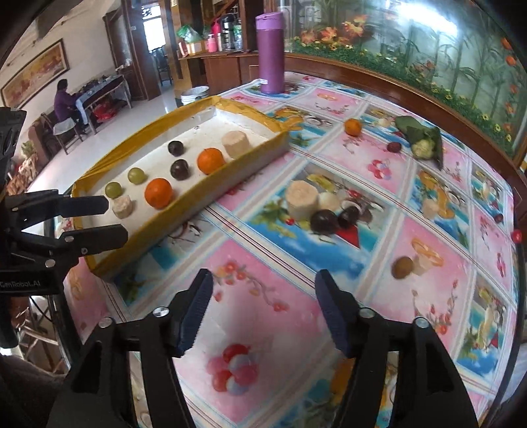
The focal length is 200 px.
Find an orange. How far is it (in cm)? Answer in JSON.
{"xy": [211, 159], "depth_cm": 23.1}
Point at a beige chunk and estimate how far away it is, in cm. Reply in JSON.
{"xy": [235, 142], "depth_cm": 24.5}
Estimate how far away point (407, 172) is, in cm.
24.9
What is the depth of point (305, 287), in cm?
16.4
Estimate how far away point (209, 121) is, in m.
0.332
